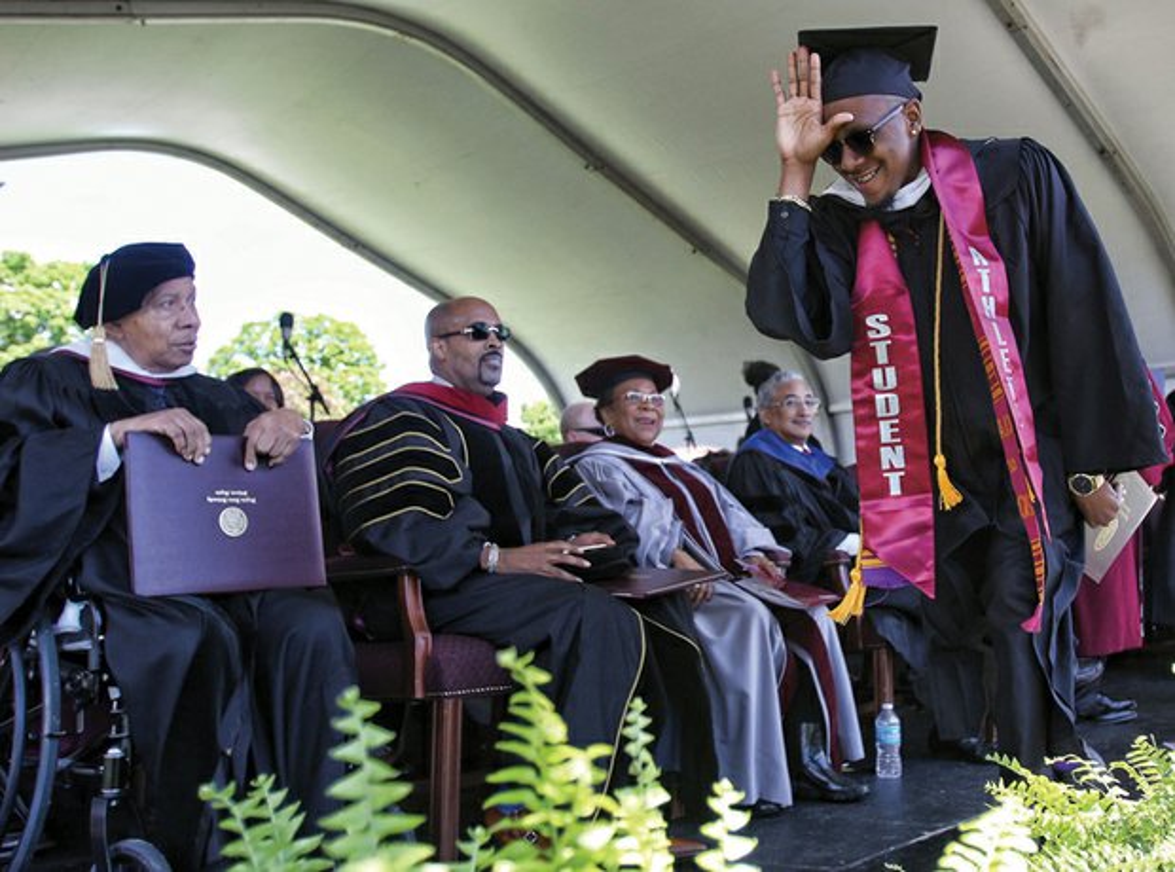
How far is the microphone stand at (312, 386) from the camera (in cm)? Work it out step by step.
Edges: (281, 334), (316, 417)
Physical size ≈ 35.9 cm
Size in the image = √((316 - 281)² + (417 - 334)²) = 90 px
Focal length ≈ 1390 px
Depth = focal length × physical size / size in the image = 1390 × 35.9 / 90 = 554.5 cm
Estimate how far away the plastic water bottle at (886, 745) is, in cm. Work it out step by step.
Edges: (887, 702), (888, 779)
Physical size ≈ 25.0 cm
Size in the image = √((888 - 887)² + (779 - 702)²) = 77 px
Depth = focal length × physical size / size in the image = 1390 × 25.0 / 77 = 451.3 cm
